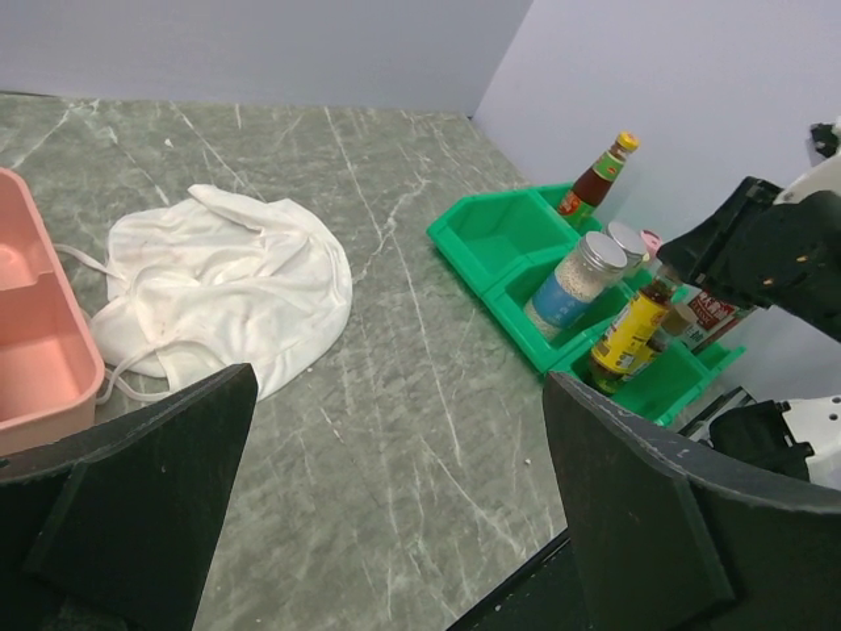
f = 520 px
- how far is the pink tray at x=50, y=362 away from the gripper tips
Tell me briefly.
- About 38.4 cm from the pink tray at x=50, y=362.
